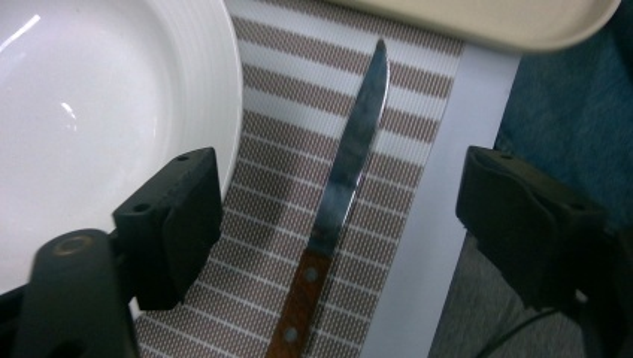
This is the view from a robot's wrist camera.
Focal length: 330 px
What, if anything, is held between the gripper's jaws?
The gripper isn't holding anything.

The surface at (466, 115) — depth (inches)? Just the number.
6.1

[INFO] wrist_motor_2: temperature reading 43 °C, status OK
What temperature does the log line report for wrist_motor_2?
43 °C

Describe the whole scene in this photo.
A knife with a brown wooden handle lies on a brown and white striped mat, next to a shiny white plate on the left. Part of a beige tray-like object shows at the top, and there is dark blue-green fabric on the right.

